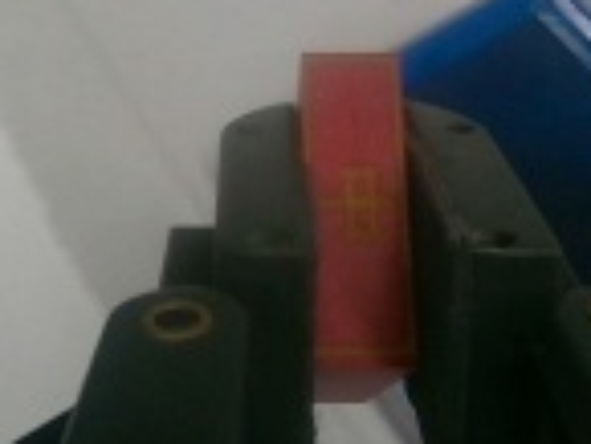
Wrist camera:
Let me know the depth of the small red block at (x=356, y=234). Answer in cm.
roughly 9.1 cm

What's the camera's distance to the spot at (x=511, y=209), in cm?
roughly 8.2 cm

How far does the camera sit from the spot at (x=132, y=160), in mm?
roughly 198 mm

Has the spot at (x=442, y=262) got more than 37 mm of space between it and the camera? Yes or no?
yes

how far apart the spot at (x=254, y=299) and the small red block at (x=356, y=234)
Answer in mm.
roughly 17 mm

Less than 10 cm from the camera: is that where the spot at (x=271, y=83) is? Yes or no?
no

